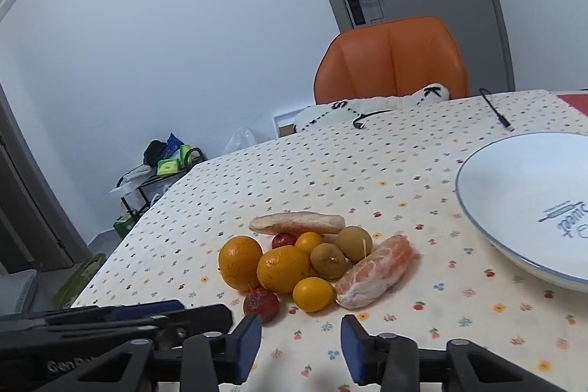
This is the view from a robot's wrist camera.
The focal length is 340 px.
[request] Give me the range from the camera to the white bowl. Round it.
[reply] 22 centimetres
[request] How wide should I open the fingers to get around the small yellow fruit at (314, 293)? Round it.
[reply] 3 centimetres
[request] What's the straight distance from the white bowl at (560, 202) over to the yellow citrus fruit at (239, 257)? Round it.
[reply] 27 centimetres
